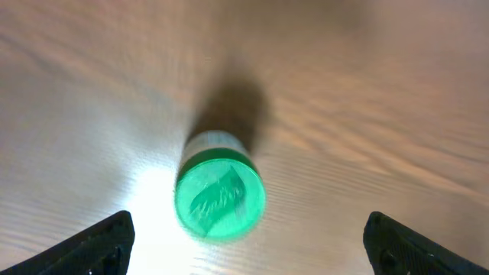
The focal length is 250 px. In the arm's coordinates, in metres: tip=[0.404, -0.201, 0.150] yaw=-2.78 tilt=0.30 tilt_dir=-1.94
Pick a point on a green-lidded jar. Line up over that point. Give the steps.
Green-lidded jar: at (219, 190)
Where the gripper would land: (223, 165)
Offset right in the image ≈ -0.003 m
Offset up in the image ≈ -0.017 m
Image right, in the arm's axes = (cos(yaw), sin(yaw)) = (cos(-2.78), sin(-2.78)) = (-0.935, -0.354)
Image up, in the arm's axes = (-sin(yaw), cos(yaw)) = (0.354, -0.935)
Move = offset right × image right + offset up × image up = -0.003 × (-0.935, -0.354) + (-0.017) × (0.354, -0.935) = (-0.003, 0.017) m
Goal = tip + move = (0.404, -0.201) + (-0.003, 0.017) = (0.401, -0.184) m
Length of the move = √((-0.003)² + 0.017²) = 0.017 m
Lined up before the move (within 0.02 m)? 0.017 < 0.02, so yes
